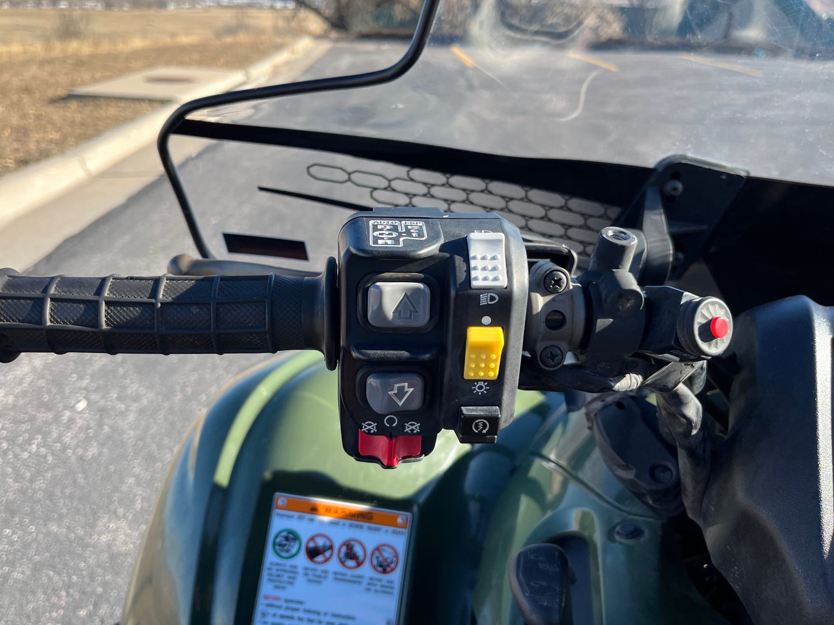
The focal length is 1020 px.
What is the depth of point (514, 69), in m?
0.588
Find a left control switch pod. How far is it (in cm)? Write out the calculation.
Position in the image: (428, 330)
Edge pixels: (406, 460), (446, 214)
Span in the image = sqrt((446 - 406)^2 + (460 - 214)^2) = 249 px
Physical span ≈ 8.2 cm
Distance = focal length * physical span / span in the image = 1020 * 8.2 / 249 = 33.6 cm
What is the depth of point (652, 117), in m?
0.544
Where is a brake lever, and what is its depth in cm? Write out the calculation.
Position in the image: (227, 267)
Edge pixels: (168, 263), (314, 273)
Span in the image = sqrt((314 - 168)^2 + (273 - 263)^2) = 146 px
Physical span ≈ 6.7 cm
Distance = focal length * physical span / span in the image = 1020 * 6.7 / 146 = 46.8 cm
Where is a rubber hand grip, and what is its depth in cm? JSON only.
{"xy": [157, 313], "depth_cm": 35.9}
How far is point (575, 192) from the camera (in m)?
0.537
